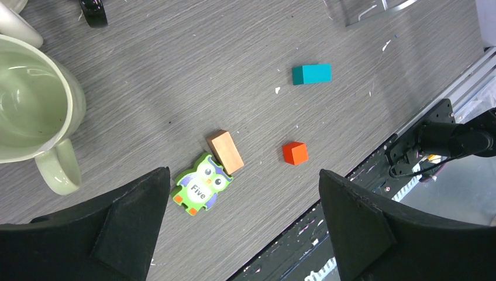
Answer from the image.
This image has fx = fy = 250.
1. To shift a digital zoom from framing the green owl near column 205, row 180 to framing the light green mug near column 42, row 95, which horizontal direction must the view pan in the image, left or right?
A. right B. left
B. left
2. Project the centers of the teal block near column 309, row 74 and the green owl near column 205, row 180 onto the image's horizontal axis. Which end of the resulting interval, right or left, comes from the teal block near column 309, row 74?
A. left B. right
B. right
3. Suppose a bug flipped the camera feed horizontally. Would the orange block near column 295, row 153 then show up to the left or right of the light green mug near column 42, row 95?
A. right B. left
B. left
